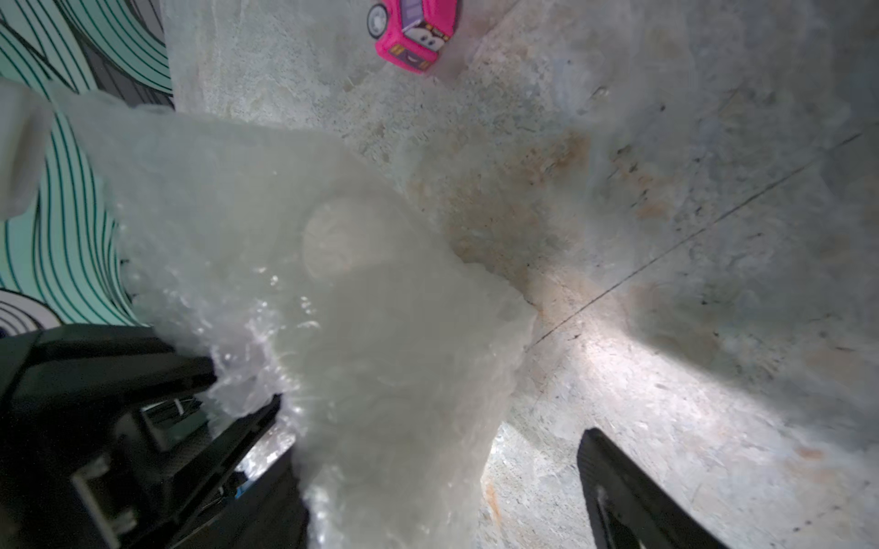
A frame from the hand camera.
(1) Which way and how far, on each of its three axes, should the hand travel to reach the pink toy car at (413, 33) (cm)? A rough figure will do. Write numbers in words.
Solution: One centimetre to the left, eleven centimetres up and eight centimetres forward.
